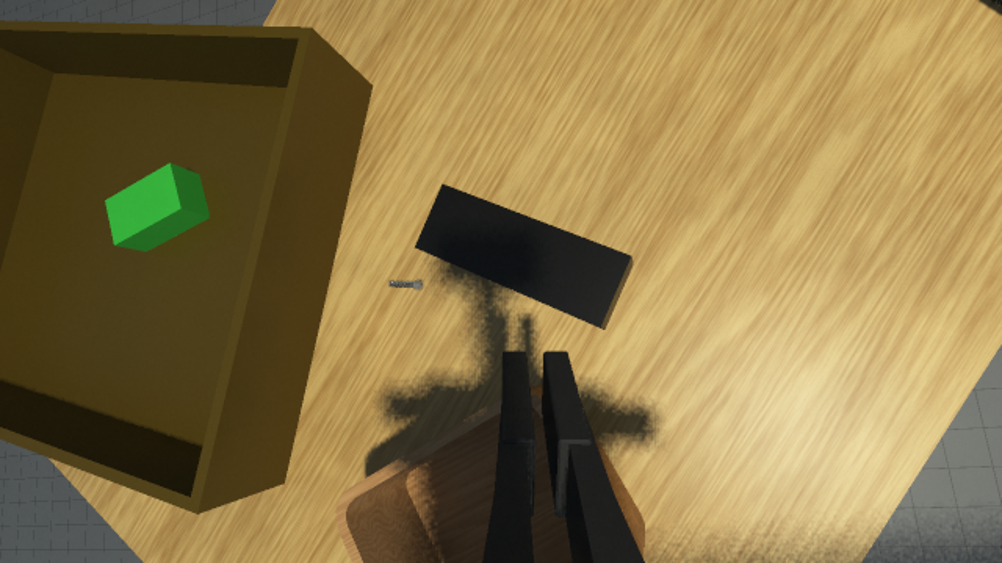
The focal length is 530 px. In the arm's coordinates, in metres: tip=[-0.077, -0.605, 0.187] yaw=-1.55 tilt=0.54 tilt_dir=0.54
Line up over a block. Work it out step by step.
Block: at (526, 255)
Going straight down, the gripper lands at: (586, 369)
Offset right in the picture ≈ -0.026 m
Offset up in the picture ≈ 0.056 m
Picture right, in the arm's axes = (cos(yaw), sin(yaw)) = (cos(-1.55), sin(-1.55)) = (0.021, -1.000)
Picture up, in the arm's axes = (-sin(yaw), cos(yaw)) = (1.000, 0.021)
Move = offset right × picture right + offset up × picture up = -0.026 × (0.021, -1.000) + 0.056 × (1.000, 0.021) = (0.055, 0.027) m
New position = tip + move = (-0.077, -0.605) + (0.055, 0.027) = (-0.022, -0.578) m
Length of the move = √(0.055² + 0.027²) = 0.061 m
Already lined up (within 0.02 m)? 0.061 ≥ 0.02, so no
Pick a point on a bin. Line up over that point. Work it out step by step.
Bin: at (457, 499)
Going straight down, the gripper lands at: (586, 369)
Offset right in the picture ≈ -0.068 m
Offset up in the picture ≈ -0.070 m
Picture right, in the arm's axes = (cos(yaw), sin(yaw)) = (cos(-1.55), sin(-1.55)) = (0.021, -1.000)
Picture up, in the arm's axes = (-sin(yaw), cos(yaw)) = (1.000, 0.021)
Move = offset right × picture right + offset up × picture up = -0.068 × (0.021, -1.000) + (-0.070) × (1.000, 0.021) = (-0.071, 0.067) m
New position = tip + move = (-0.077, -0.605) + (-0.071, 0.067) = (-0.148, -0.538) m
Length of the move = √((-0.071)² + 0.067²) = 0.098 m
Already lined up (within 0.02 m)? 0.098 ≥ 0.02, so no
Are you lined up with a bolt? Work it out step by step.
Bolt: at (414, 285)
Going straight down, the gripper lands at: (586, 369)
Offset right in the picture ≈ -0.096 m
Offset up in the picture ≈ 0.045 m
Picture right, in the arm's axes = (cos(yaw), sin(yaw)) = (cos(-1.55), sin(-1.55)) = (0.021, -1.000)
Picture up, in the arm's axes = (-sin(yaw), cos(yaw)) = (1.000, 0.021)
Move = offset right × picture right + offset up × picture up = -0.096 × (0.021, -1.000) + 0.045 × (1.000, 0.021) = (0.043, 0.097) m
New position = tip + move = (-0.077, -0.605) + (0.043, 0.097) = (-0.034, -0.508) m
Length of the move = √(0.043² + 0.097²) = 0.106 m
Lined up (within 0.02 m)? 0.106 ≥ 0.02, so no
